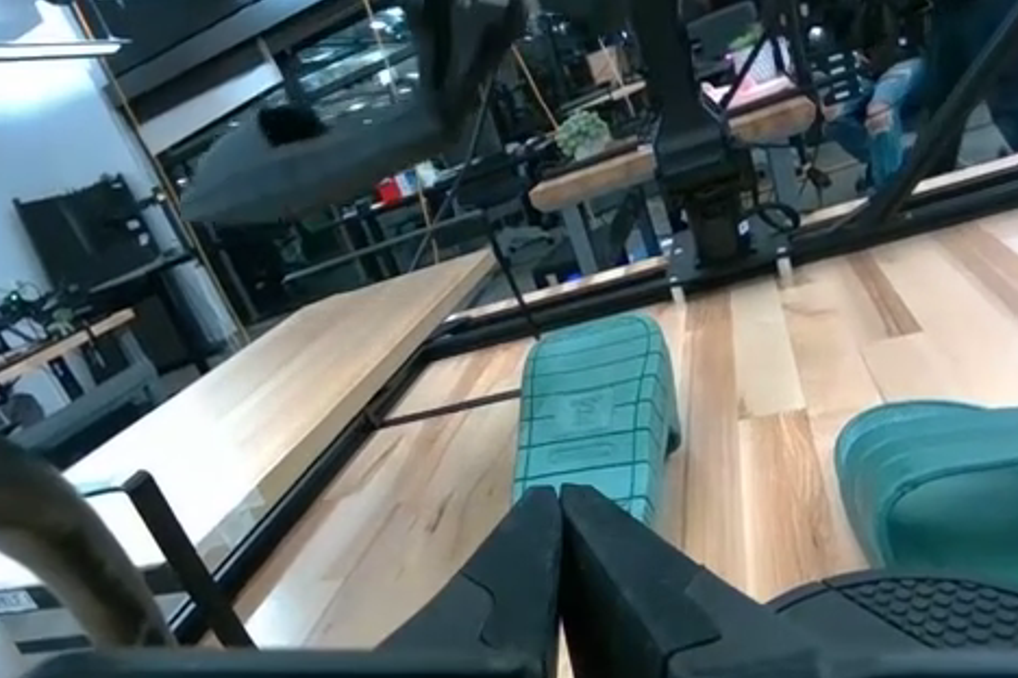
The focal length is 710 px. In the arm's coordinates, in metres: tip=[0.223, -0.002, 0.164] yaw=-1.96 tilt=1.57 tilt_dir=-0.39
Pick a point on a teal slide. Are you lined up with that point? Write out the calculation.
Teal slide: pixel (999, 494)
Where the gripper would land, going straight down: below the picture
Offset right in the picture ≈ 0.151 m
Offset up in the picture ≈ 0.147 m
Picture right, in the arm's axes = (cos(yaw), sin(yaw)) = (cos(-1.96), sin(-1.96)) = (-0.379, -0.925)
Picture up, in the arm's axes = (-sin(yaw), cos(yaw)) = (0.925, -0.379)
Move = offset right * picture right + offset up * picture up = 0.151 * (-0.379, -0.925) + 0.147 * (0.925, -0.379) = (0.079, -0.195) m
Target = tip + move = (0.223, -0.002) + (0.079, -0.195) = (0.302, -0.197) m
Distance to move = sqrt(0.079^2 + (-0.195)^2) = 0.210 m
Lined up (within 0.02 m)? 0.210 >= 0.02, so no
